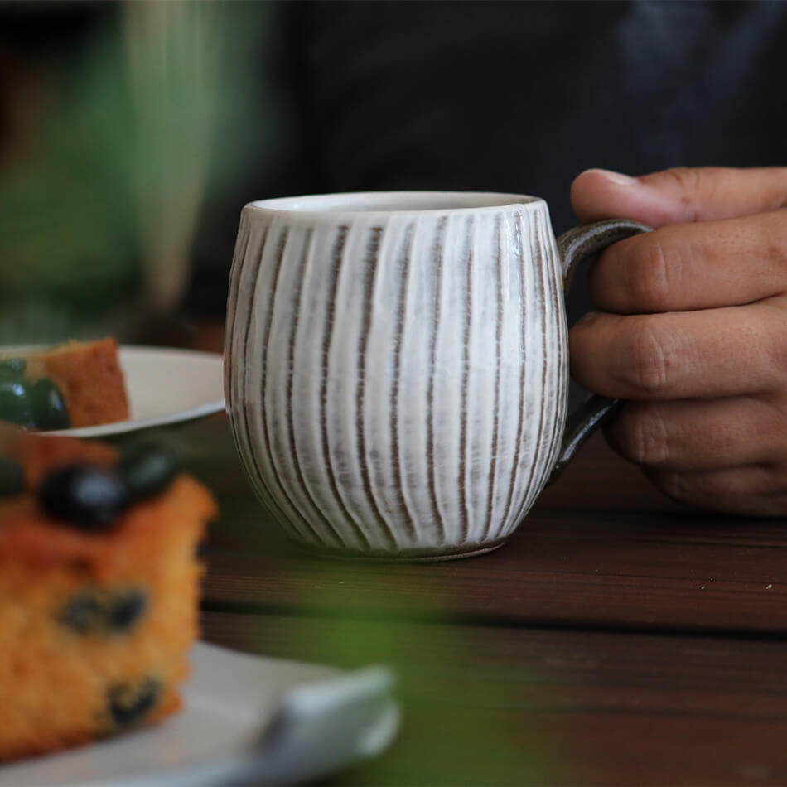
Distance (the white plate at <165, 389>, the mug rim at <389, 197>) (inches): 6
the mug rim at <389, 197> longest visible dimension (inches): 3
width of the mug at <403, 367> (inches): 4
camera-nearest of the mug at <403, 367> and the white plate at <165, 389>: mug
